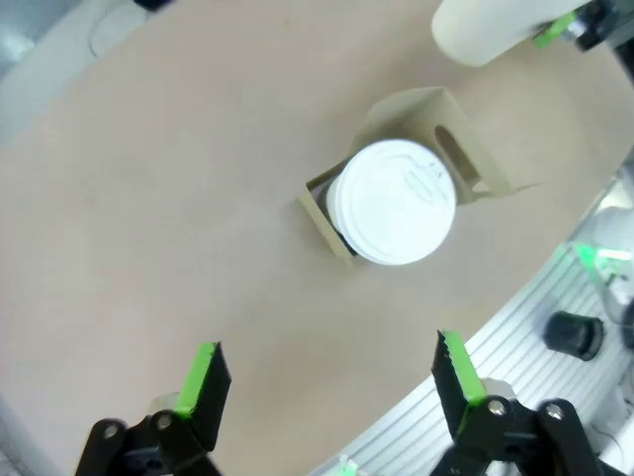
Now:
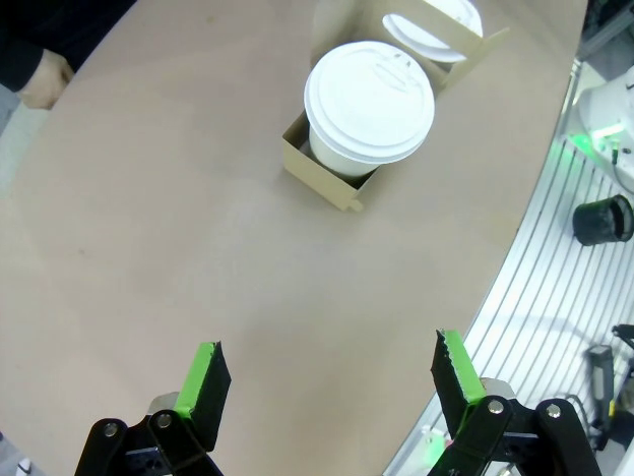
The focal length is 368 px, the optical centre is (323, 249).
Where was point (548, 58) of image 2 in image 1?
[585, 173]
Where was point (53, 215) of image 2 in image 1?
[77, 153]
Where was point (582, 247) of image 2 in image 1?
[545, 349]
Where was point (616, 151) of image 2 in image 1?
[614, 274]
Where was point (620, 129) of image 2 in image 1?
[625, 258]
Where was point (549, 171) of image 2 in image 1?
[543, 270]
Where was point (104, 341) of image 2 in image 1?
[88, 287]
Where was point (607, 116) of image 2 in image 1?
[618, 240]
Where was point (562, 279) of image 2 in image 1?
[515, 370]
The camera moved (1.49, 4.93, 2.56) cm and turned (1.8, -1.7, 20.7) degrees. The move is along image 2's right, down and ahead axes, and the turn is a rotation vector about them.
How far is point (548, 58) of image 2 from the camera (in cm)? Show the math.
In image 1: (585, 173)
Lens distortion: too large to triangulate
Depth by eye ≈ 45.3 cm
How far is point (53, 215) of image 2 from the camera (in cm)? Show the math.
In image 1: (77, 153)
Lens distortion: too large to triangulate
Depth by eye ≈ 37.1 cm
